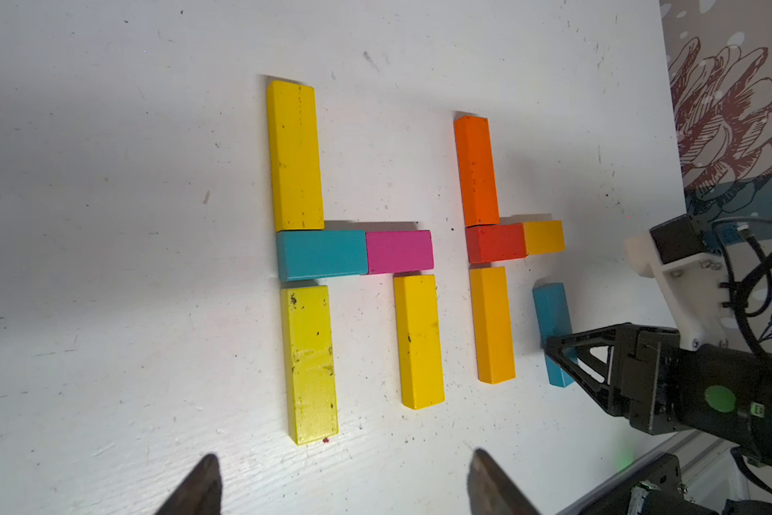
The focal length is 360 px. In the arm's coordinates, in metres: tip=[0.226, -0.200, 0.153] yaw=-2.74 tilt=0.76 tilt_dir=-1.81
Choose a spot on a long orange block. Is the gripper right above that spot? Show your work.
Long orange block: pixel (471, 126)
Spot straight below the gripper: (227, 379)
Error right in the image ~ 0.196 m
Error up in the image ~ 0.182 m
Image right, in the arm's axes = (cos(yaw), sin(yaw)) = (cos(-2.74), sin(-2.74)) = (-0.920, -0.391)
Image up, in the arm's axes = (-sin(yaw), cos(yaw)) = (0.391, -0.920)
Move = error right * image right + error up * image up = 0.196 * (-0.920, -0.391) + 0.182 * (0.391, -0.920) = (-0.109, -0.244) m
Target = tip + move = (0.226, -0.200) + (-0.109, -0.244) = (0.117, -0.444) m
Distance to move = sqrt((-0.109)**2 + (-0.244)**2) = 0.267 m
Lined up (within 0.02 m)? 0.267 >= 0.02, so no
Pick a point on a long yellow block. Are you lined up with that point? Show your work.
Long yellow block: pixel (414, 288)
Spot straight below the gripper: (227, 379)
Error right in the image ~ 0.128 m
Error up in the image ~ 0.050 m
Image right, in the arm's axes = (cos(yaw), sin(yaw)) = (cos(-2.74), sin(-2.74)) = (-0.920, -0.391)
Image up, in the arm's axes = (-sin(yaw), cos(yaw)) = (0.391, -0.920)
Move = error right * image right + error up * image up = 0.128 * (-0.920, -0.391) + 0.050 * (0.391, -0.920) = (-0.098, -0.096) m
Target = tip + move = (0.226, -0.200) + (-0.098, -0.096) = (0.128, -0.296) m
Distance to move = sqrt((-0.098)**2 + (-0.096)**2) = 0.137 m
Lined up (within 0.02 m)? 0.137 >= 0.02, so no
